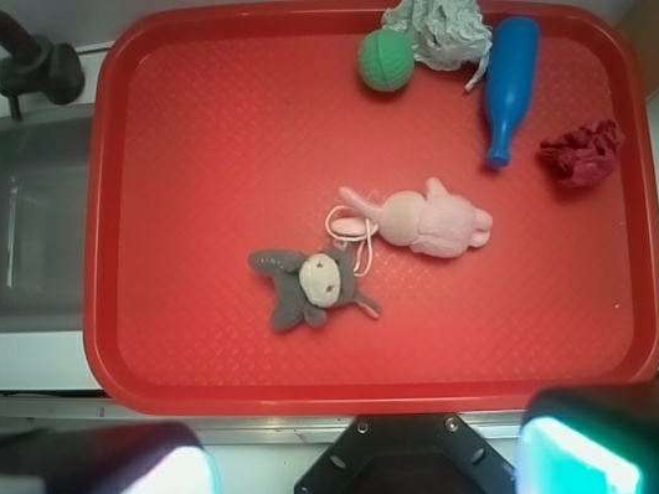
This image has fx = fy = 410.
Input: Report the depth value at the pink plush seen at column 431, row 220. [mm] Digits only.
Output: 261
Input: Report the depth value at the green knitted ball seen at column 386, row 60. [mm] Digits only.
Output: 274
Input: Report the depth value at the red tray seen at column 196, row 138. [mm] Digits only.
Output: 296
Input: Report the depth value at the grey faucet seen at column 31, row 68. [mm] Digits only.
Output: 264
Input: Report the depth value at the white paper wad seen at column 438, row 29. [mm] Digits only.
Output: 277
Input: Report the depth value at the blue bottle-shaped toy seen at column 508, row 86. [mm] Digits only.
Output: 281
